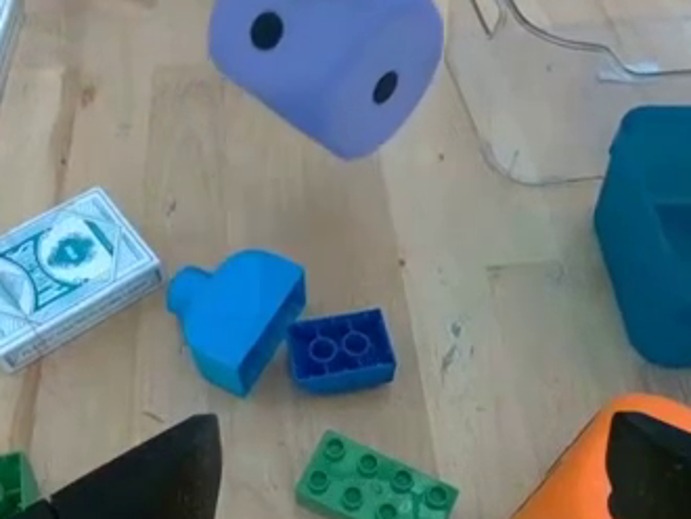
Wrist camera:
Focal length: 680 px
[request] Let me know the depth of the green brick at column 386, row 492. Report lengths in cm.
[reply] 28.7 centimeters.
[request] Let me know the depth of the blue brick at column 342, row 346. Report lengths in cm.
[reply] 31.9 centimeters.
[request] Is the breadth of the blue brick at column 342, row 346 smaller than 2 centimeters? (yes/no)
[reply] No.
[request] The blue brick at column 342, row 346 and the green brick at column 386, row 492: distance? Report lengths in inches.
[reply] 2.8 inches.
